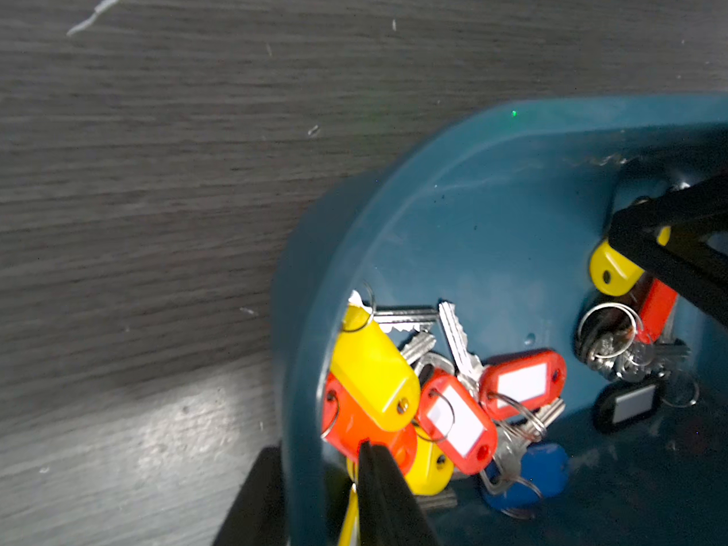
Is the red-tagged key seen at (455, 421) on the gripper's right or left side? I'm going with right.
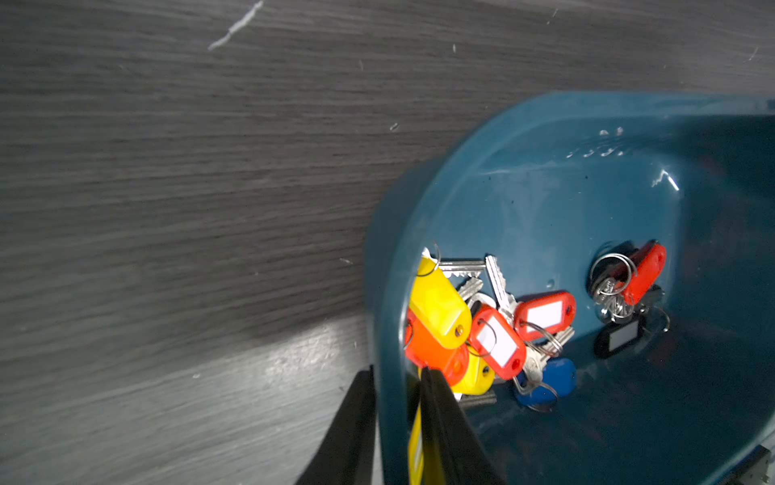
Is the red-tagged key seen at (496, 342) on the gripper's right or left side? I'm going with right.
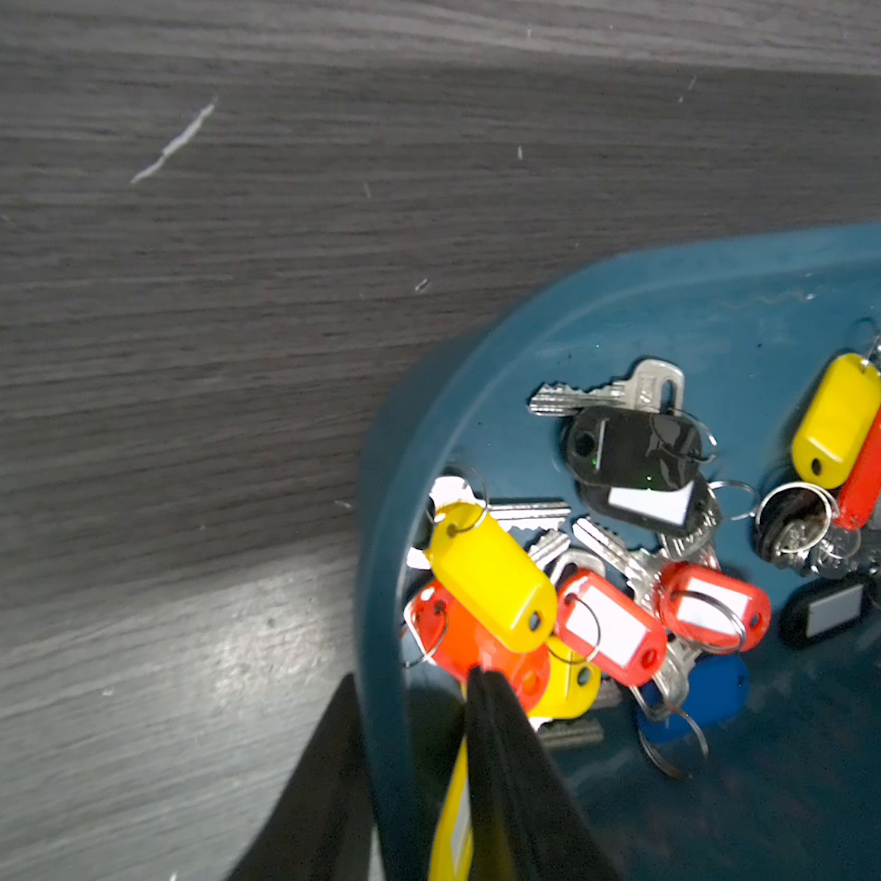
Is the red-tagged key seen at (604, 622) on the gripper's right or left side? I'm going with right.
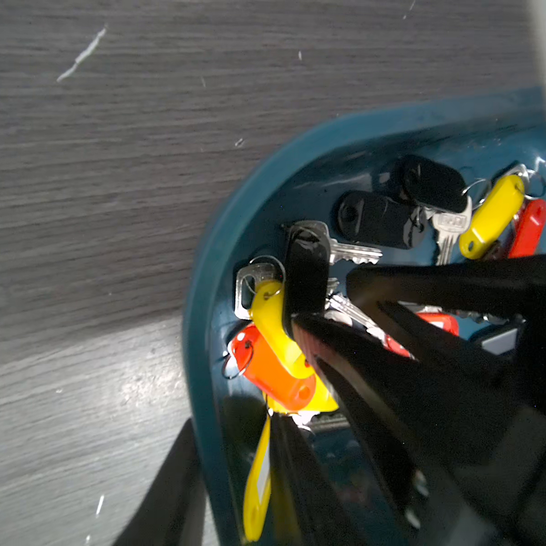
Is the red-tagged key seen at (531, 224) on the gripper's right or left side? I'm going with right.
